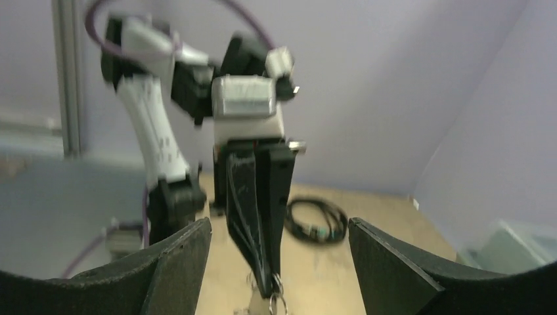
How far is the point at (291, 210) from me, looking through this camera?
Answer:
About 74.5 cm.
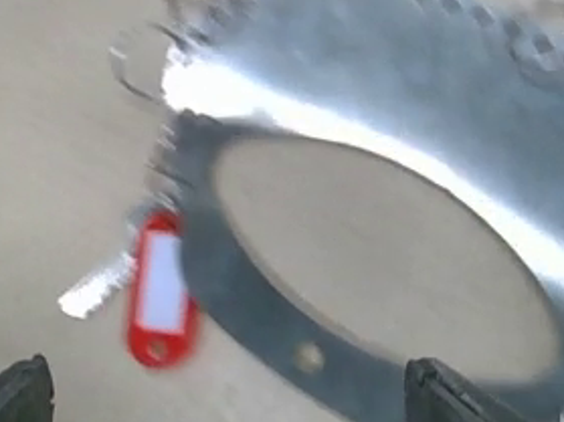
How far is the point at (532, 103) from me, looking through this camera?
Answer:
About 23.9 cm.
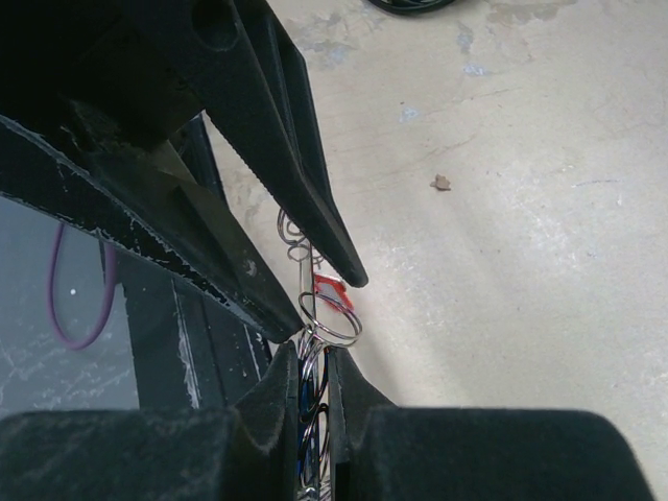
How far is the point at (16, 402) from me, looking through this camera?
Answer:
About 37.8 cm.
